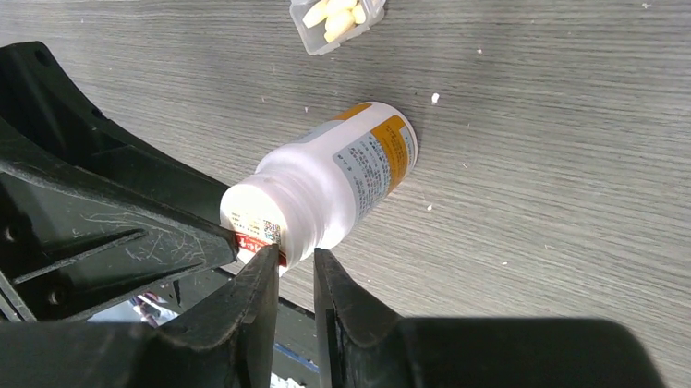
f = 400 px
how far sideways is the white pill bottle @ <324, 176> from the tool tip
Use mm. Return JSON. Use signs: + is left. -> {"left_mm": -12}
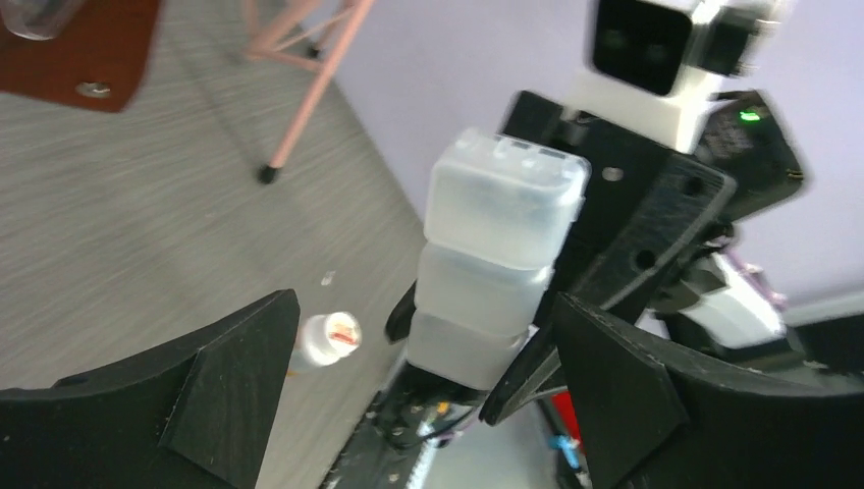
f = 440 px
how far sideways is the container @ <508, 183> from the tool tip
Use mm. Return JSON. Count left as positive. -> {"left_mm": -22}
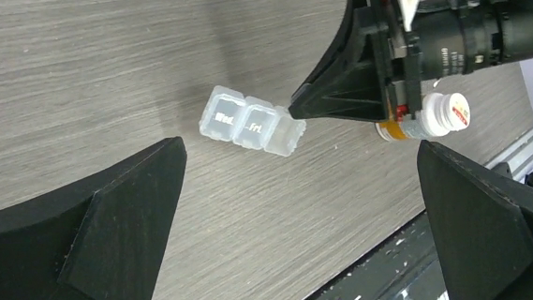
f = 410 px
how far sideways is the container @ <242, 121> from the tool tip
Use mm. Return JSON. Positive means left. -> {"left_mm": 51}
